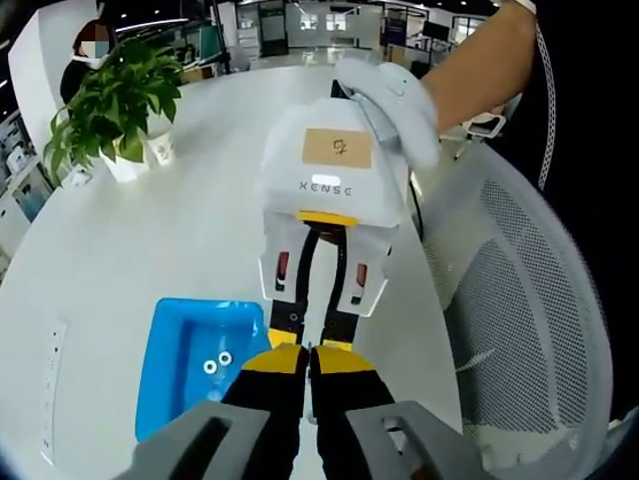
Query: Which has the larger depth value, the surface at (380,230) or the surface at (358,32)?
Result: The surface at (358,32).
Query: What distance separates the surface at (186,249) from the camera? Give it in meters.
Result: 0.326 meters.
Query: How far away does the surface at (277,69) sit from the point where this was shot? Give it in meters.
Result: 1.214 meters.
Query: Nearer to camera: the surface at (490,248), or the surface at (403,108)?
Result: The surface at (403,108).
